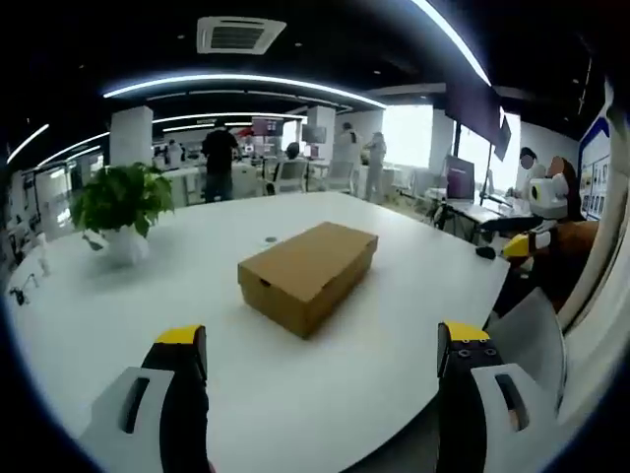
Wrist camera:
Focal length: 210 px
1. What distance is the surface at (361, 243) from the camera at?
0.46 metres
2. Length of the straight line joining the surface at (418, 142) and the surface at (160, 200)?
5.34 metres
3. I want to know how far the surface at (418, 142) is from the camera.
4.41 metres
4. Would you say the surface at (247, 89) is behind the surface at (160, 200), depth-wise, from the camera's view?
yep
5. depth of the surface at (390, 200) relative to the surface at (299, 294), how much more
4.40 metres
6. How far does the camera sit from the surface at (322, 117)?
5.83 metres
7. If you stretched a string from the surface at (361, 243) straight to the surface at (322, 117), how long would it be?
6.53 metres
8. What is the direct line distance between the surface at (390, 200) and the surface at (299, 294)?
4.78 metres
